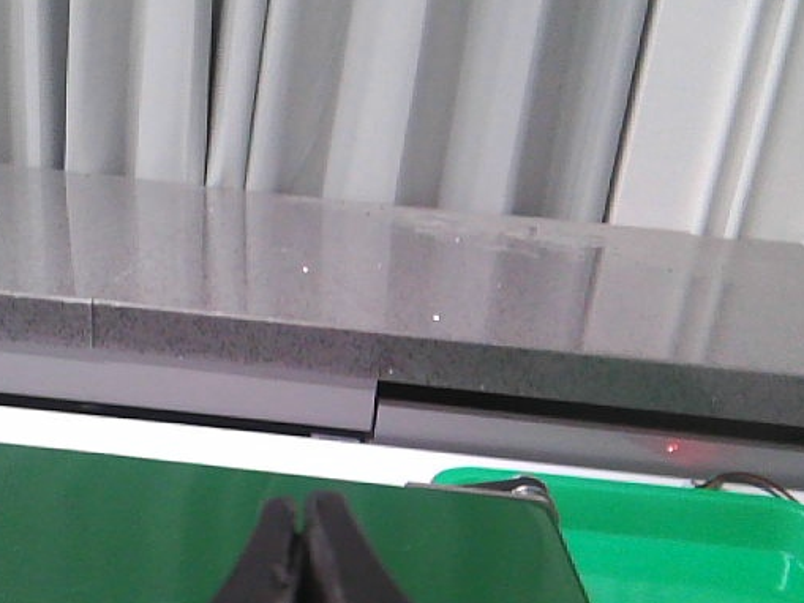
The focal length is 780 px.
Input: Is the gripper currently to the right of the bright green tray seen at (x=680, y=567), so that it must move left? Return a boolean.
Output: False
Input: how far till the fingertips are even with the bright green tray seen at (x=680, y=567)
Answer in centimetres. Roughly is fine.
Output: 31cm
Input: Is moving up or moving down in the wrist cam view what aims the gripper at the bright green tray seen at (x=680, y=567)?
Output: Down
